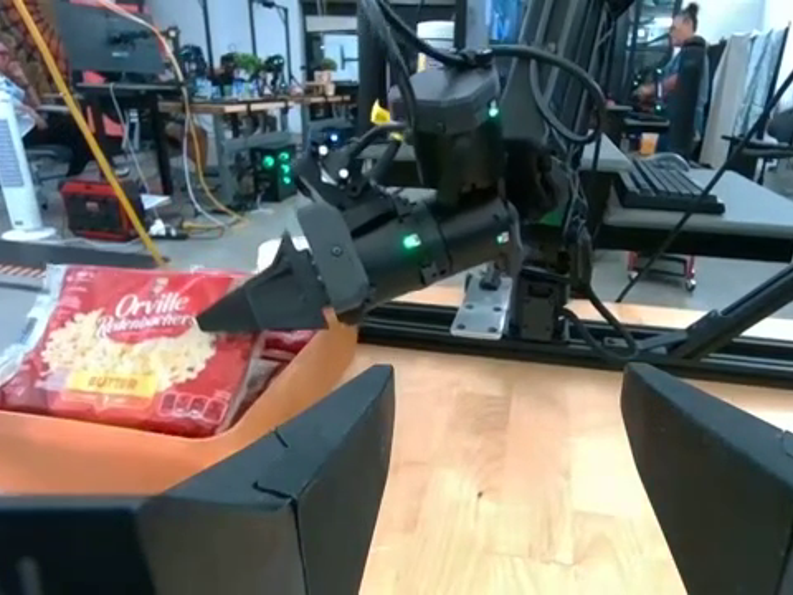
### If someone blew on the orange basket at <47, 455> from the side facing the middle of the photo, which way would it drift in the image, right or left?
left

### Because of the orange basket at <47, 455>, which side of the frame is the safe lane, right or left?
right

